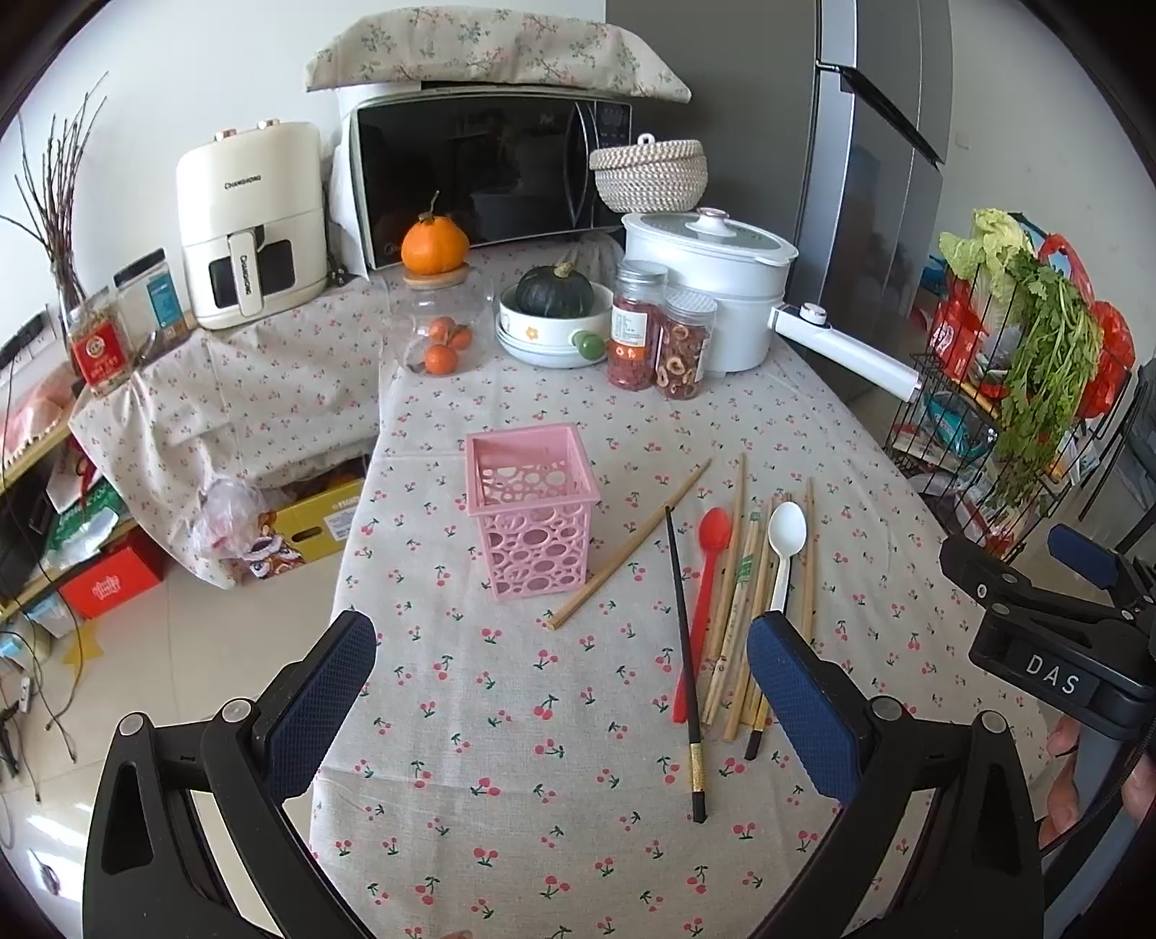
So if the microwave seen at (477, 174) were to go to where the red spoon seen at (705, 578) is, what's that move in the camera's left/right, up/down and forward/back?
Right: 0.233 meters; down: 0.521 meters; back: 0.187 meters

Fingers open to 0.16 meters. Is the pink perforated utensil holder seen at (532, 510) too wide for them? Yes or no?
No

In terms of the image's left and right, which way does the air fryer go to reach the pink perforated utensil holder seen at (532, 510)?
Right

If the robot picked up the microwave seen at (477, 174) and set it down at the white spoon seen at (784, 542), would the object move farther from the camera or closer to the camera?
Closer

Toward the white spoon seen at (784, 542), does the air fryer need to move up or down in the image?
Down

